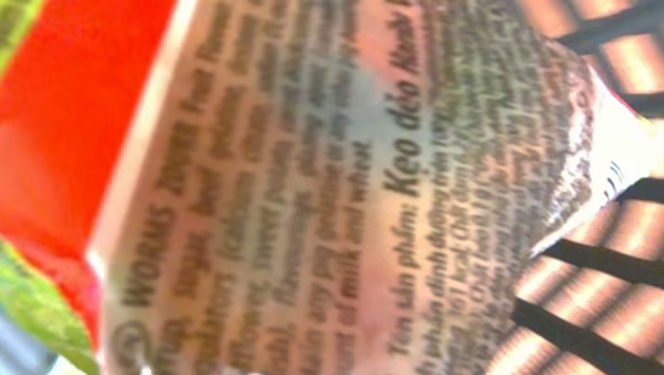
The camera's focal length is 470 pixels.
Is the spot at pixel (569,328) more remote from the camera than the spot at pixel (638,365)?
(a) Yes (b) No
(a)
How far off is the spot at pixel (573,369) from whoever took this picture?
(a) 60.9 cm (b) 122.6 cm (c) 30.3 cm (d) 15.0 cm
(d)
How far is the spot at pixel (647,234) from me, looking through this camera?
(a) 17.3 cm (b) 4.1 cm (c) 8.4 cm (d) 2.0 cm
(a)
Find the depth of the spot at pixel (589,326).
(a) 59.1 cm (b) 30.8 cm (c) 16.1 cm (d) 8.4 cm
(c)
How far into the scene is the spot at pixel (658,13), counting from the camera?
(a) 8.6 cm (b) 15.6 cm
(b)
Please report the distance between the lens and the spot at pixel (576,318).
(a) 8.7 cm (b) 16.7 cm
(b)
